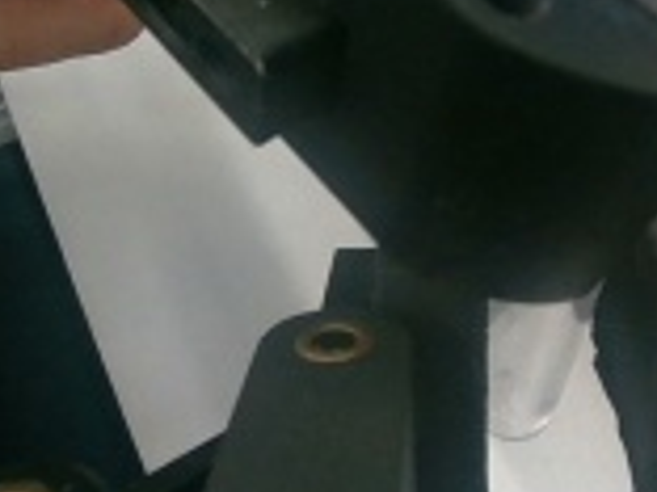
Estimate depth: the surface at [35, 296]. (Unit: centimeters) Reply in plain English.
Relative to the camera, the surface at [35, 296] sits at a depth of 28.5 cm.
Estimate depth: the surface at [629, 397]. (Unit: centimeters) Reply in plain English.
Relative to the camera, the surface at [629, 397] sits at a depth of 8.8 cm.
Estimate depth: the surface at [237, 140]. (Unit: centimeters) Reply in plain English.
Relative to the camera, the surface at [237, 140] sits at a depth of 26.1 cm.
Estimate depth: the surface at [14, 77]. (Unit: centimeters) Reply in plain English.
Relative to the camera, the surface at [14, 77] sits at a depth of 29.9 cm.
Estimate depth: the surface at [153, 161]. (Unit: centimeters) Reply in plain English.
Relative to the camera, the surface at [153, 161] sits at a depth of 26.4 cm.
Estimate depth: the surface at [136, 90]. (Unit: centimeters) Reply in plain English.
Relative to the camera, the surface at [136, 90] sits at a depth of 28.3 cm.
